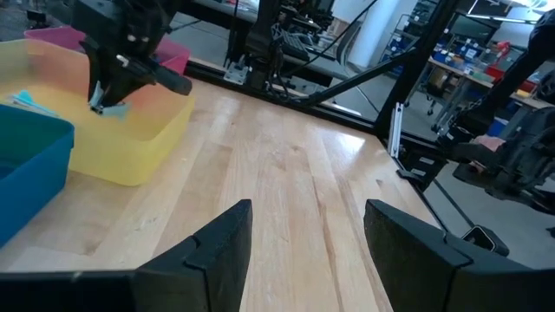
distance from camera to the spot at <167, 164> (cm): 37.9
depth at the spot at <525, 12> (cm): 396.5
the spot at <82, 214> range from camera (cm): 27.1
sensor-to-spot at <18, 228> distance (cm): 23.5
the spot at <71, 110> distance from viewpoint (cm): 40.8
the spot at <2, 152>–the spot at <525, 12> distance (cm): 566.9
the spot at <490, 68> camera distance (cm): 390.2
